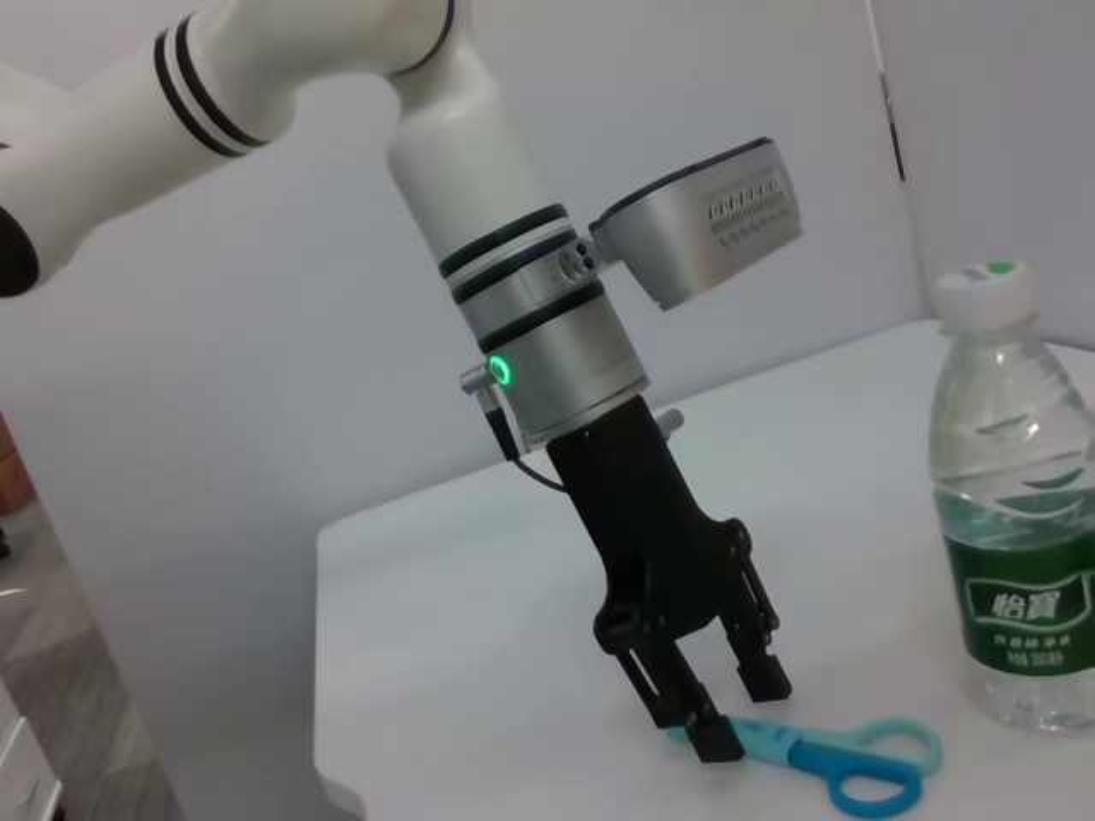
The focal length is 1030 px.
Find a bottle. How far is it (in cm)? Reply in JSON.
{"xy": [1013, 469], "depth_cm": 37.5}
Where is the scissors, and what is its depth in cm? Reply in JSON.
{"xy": [834, 756], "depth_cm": 41.5}
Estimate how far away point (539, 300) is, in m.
0.405
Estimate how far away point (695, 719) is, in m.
0.418
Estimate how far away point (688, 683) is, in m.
0.416
